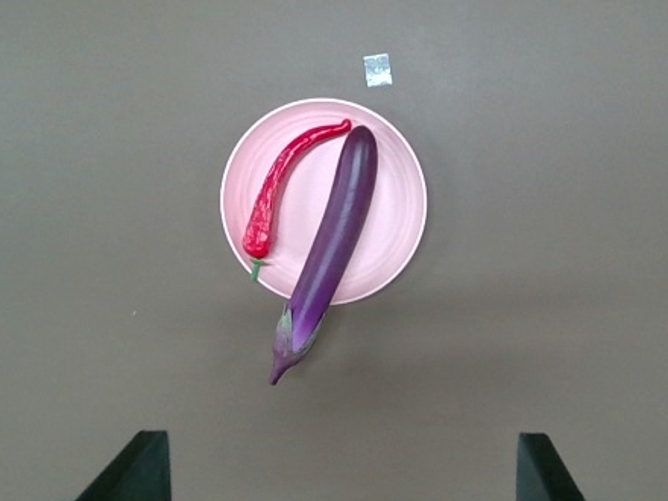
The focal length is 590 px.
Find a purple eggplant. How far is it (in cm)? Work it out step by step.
Position in the image: (356, 175)
Edges: (286, 369), (372, 134)
Size in pixels = sqrt((372 - 286)^2 + (369 - 134)^2) = 250 px
Actual size ≈ 23.3 cm
Depth = focal length * actual size / size in pixels = 590 * 23.3 / 250 = 55.0 cm
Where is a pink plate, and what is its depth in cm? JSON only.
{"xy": [389, 240], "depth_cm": 57.5}
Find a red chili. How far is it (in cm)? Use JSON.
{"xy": [258, 236], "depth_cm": 55.9}
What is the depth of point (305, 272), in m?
0.55
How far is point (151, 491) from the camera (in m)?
0.14
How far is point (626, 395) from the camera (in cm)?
59.6
